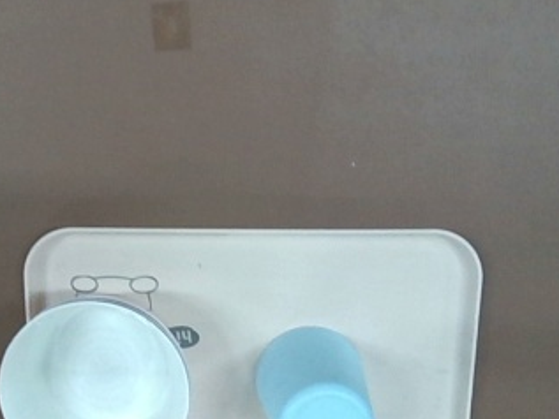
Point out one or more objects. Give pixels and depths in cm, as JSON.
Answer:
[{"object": "tray", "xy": [434, 358], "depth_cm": 48.2}, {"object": "white bowl", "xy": [94, 391], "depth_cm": 44.5}]

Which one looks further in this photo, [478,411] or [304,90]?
[478,411]

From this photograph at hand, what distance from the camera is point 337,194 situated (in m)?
0.462

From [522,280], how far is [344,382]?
0.527 ft

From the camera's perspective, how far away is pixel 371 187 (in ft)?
1.519

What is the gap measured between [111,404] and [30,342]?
2.99 inches

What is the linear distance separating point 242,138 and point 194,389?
17.7cm

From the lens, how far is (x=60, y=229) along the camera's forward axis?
44.2cm

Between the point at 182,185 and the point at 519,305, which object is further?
the point at 519,305

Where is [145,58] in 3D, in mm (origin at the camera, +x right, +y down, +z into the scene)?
(-86, -96, 437)

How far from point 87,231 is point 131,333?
0.244ft

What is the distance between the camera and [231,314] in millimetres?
464

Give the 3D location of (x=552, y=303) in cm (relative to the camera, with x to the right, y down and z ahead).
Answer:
(18.4, 6.5, 48.7)

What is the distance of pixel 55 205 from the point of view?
44.3cm

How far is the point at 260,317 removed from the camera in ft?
1.531

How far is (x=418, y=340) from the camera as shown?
479mm

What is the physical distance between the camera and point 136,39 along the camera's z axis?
0.435 m

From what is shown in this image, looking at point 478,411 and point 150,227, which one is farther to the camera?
point 478,411
